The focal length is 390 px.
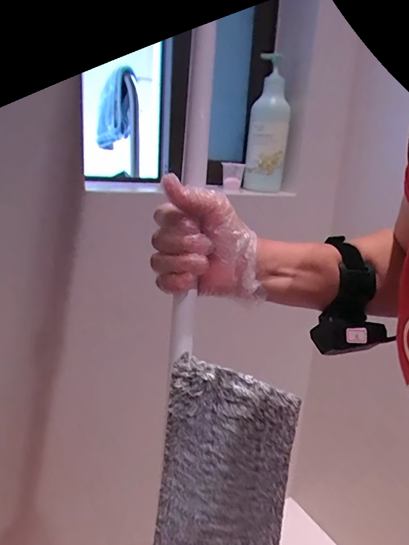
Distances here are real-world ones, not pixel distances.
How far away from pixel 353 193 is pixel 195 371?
874 mm

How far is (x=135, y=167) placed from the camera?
1041 millimetres

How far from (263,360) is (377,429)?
0.376 metres

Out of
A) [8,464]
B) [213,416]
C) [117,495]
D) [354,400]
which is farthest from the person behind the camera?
[354,400]

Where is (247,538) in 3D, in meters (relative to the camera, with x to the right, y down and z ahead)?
(0.036, 0.221, 0.324)

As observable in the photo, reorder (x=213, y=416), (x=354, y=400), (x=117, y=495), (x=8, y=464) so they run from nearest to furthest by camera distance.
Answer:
(x=213, y=416)
(x=8, y=464)
(x=117, y=495)
(x=354, y=400)

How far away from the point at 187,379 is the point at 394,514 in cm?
104.9

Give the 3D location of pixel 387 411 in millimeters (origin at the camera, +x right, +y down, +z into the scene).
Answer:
(513, 389, 1091)

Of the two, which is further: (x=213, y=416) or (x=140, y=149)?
(x=140, y=149)

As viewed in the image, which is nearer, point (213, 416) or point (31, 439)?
point (213, 416)

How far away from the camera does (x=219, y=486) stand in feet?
1.051

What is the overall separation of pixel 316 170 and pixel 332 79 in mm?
204

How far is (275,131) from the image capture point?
919mm

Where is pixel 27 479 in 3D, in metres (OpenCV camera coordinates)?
(-0.393, 0.461, 0.866)

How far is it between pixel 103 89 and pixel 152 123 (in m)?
0.154

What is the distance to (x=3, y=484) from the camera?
2.749ft

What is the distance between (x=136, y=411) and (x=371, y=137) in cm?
92.4

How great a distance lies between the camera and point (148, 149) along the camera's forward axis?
1092 millimetres

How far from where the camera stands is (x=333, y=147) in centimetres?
97.1

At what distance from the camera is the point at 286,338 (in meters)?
1.097

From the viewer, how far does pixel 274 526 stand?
0.323 m

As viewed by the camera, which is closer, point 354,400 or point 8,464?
point 8,464

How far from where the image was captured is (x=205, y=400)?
31.7 cm
